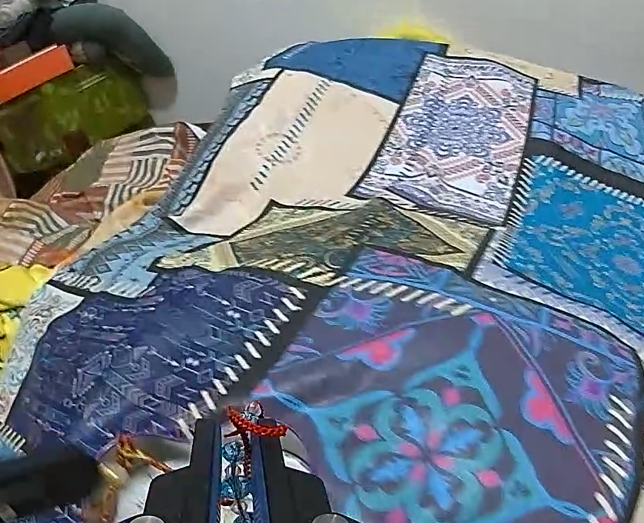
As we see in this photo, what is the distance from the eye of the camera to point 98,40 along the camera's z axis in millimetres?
1337

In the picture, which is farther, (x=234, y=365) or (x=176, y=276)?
(x=176, y=276)

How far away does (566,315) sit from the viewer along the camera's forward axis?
26.7 centimetres

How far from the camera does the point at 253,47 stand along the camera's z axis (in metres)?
1.443

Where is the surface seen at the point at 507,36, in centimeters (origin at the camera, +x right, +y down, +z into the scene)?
(54.1, -62.8, 115.2)

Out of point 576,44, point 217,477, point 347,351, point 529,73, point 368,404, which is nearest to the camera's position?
point 217,477

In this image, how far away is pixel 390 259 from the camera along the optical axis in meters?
0.313

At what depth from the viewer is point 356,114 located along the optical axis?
0.587 m

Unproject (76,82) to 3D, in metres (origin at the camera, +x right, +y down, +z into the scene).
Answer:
(-0.774, -0.620, 1.342)

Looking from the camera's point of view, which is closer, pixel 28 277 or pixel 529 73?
pixel 28 277

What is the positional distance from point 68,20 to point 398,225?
1434mm

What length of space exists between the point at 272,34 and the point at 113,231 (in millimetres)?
1101

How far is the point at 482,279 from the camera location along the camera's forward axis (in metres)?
0.305

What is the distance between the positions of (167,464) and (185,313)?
0.382ft

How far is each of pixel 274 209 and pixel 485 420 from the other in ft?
1.138

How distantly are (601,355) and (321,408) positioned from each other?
0.532 feet

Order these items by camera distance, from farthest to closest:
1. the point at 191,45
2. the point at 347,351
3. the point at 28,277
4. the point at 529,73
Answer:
the point at 191,45 > the point at 529,73 > the point at 28,277 > the point at 347,351

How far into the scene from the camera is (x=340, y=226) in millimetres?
392

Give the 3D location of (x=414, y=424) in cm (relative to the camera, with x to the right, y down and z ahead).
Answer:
(4.5, 7.3, 20.8)

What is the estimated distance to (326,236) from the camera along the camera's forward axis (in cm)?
37.7

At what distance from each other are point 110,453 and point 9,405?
0.651ft

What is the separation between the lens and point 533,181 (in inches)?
19.18

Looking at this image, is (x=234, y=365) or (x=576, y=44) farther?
(x=576, y=44)
